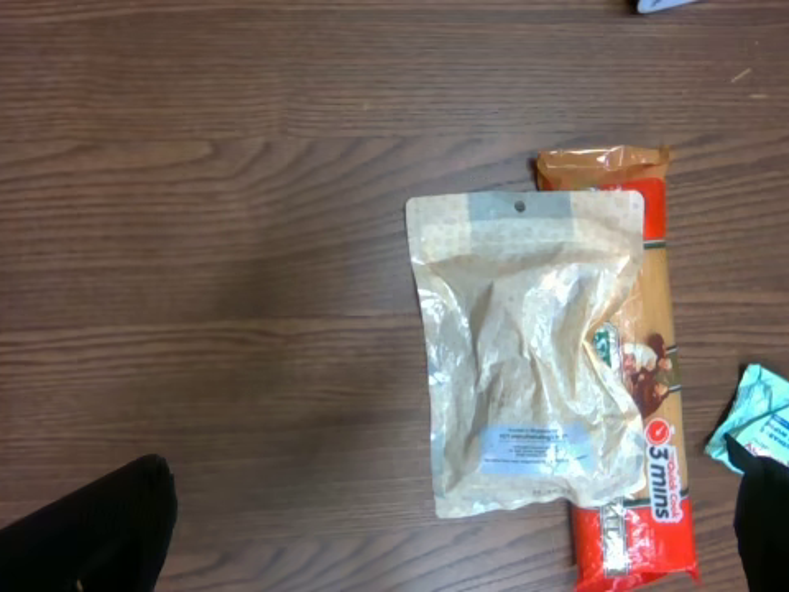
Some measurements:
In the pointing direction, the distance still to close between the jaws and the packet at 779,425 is 244 millimetres.
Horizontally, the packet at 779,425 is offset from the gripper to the right.
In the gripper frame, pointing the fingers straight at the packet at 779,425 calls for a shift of 248 millimetres right and 188 millimetres down.
